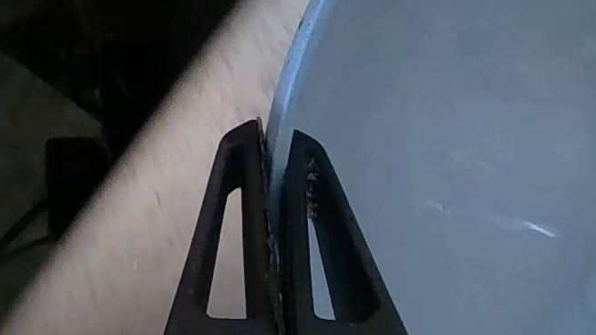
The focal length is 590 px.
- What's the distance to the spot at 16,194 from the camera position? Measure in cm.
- 18.3 cm
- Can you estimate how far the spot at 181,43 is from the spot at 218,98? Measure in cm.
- 2.2 cm
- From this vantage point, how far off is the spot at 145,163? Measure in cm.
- 19.1 cm
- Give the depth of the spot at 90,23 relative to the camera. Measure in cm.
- 18.1 cm
